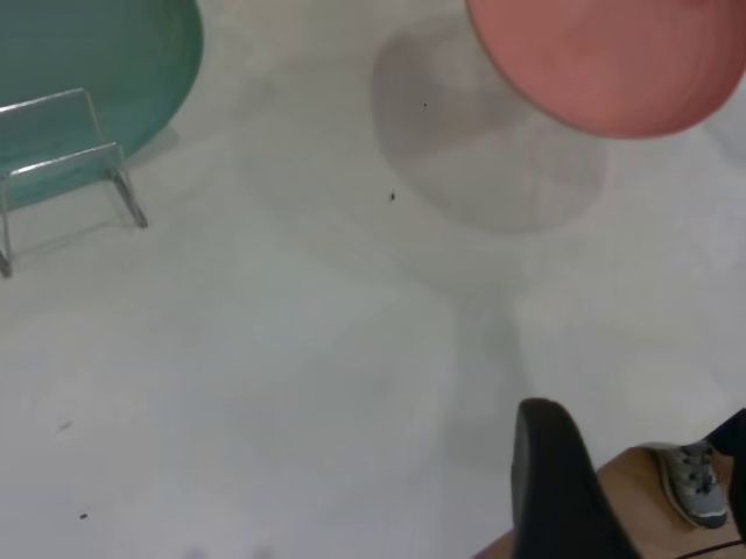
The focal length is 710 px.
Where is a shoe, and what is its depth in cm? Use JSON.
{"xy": [694, 485], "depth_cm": 151.1}
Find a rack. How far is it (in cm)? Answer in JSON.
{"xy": [127, 198], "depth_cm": 46.3}
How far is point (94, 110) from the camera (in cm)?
43.6
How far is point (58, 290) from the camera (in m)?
0.429
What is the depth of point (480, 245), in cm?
53.6
